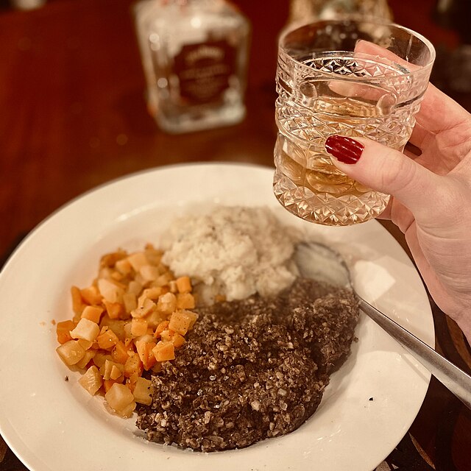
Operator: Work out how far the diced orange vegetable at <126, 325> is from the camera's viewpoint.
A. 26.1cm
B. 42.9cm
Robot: B
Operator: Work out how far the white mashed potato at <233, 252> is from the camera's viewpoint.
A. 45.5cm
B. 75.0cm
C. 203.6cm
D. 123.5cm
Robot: A
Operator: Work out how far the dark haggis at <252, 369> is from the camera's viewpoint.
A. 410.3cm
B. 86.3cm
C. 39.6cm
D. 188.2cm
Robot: C
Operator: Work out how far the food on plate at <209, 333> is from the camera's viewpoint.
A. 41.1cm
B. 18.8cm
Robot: A
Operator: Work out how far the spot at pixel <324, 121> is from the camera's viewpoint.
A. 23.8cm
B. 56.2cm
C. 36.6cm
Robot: C
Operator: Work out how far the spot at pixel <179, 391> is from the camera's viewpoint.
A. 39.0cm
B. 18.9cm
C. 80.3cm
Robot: A
